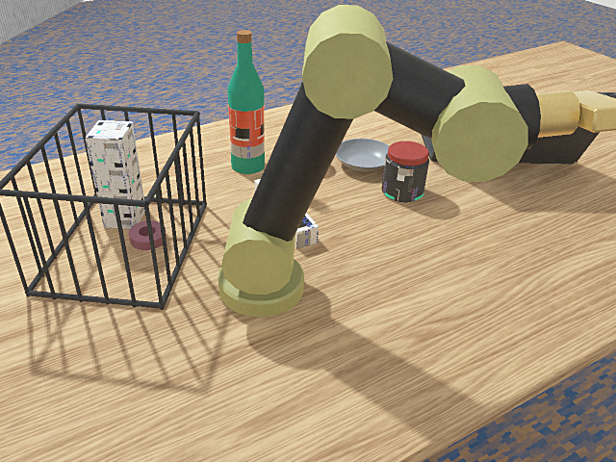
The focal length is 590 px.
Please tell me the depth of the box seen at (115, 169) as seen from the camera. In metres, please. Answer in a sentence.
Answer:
The box seen at (115, 169) sits 1.056 m from the camera.
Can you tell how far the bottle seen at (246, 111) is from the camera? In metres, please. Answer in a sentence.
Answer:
The z-distance from the camera to the bottle seen at (246, 111) is 1.226 m.
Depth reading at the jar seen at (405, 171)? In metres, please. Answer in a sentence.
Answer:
The jar seen at (405, 171) has a depth from the camera of 1.192 m.
